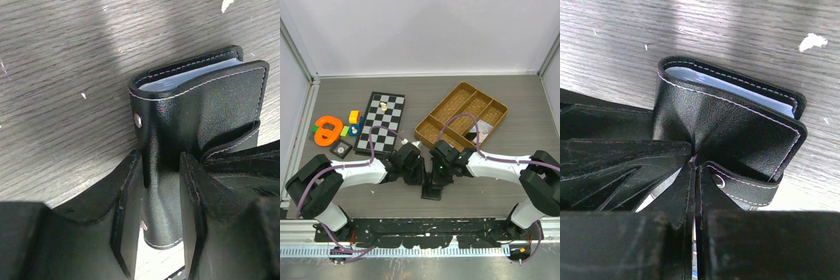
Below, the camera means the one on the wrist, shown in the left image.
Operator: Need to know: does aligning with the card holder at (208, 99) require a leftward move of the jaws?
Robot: no
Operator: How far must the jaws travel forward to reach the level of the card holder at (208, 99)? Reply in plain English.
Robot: Counting only the direction the gripper points, the card holder at (208, 99) is ahead of the jaw tips by 13 mm.
